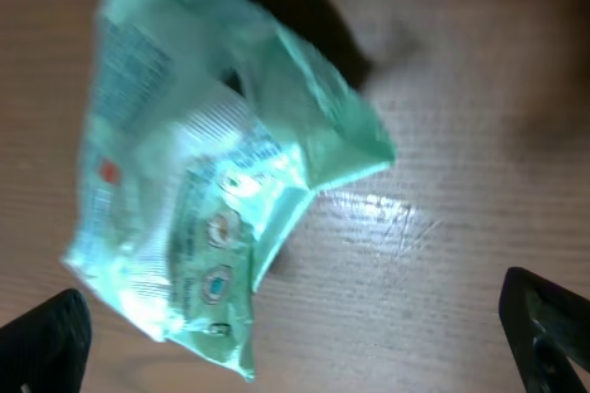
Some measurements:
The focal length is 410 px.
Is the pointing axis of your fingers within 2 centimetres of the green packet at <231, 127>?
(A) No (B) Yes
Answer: (A) No
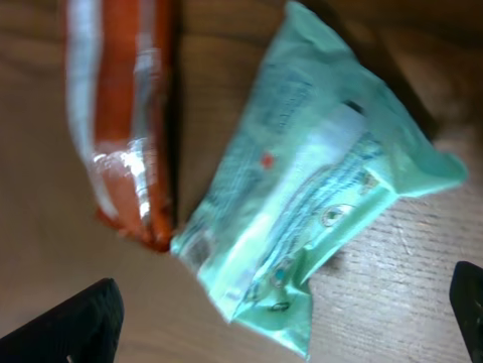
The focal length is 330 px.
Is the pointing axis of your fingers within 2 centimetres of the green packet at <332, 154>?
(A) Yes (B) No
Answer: (B) No
